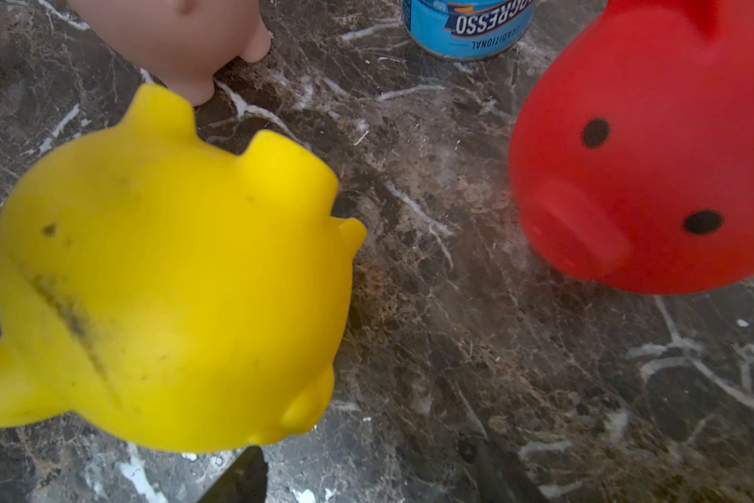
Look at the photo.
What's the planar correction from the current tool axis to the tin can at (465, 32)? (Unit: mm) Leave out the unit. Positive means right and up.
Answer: (+53, +126)
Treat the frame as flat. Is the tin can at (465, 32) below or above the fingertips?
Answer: Above
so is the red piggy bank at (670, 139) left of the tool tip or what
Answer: No
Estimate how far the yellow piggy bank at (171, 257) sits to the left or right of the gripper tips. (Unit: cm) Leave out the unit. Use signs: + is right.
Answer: -5.0
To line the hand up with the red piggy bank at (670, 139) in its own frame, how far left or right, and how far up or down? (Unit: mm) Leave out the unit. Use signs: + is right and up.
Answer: (+79, +82)
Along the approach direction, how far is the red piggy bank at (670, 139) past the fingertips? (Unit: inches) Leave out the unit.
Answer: 1.2
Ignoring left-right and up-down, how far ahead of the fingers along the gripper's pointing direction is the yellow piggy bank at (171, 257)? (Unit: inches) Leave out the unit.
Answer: 0.4
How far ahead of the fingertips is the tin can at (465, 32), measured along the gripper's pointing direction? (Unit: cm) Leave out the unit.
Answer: 16.2
